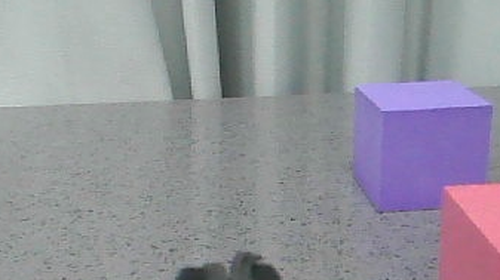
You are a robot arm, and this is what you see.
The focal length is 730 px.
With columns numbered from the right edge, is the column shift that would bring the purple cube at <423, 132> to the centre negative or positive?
positive

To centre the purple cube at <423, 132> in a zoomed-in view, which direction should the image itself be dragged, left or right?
left

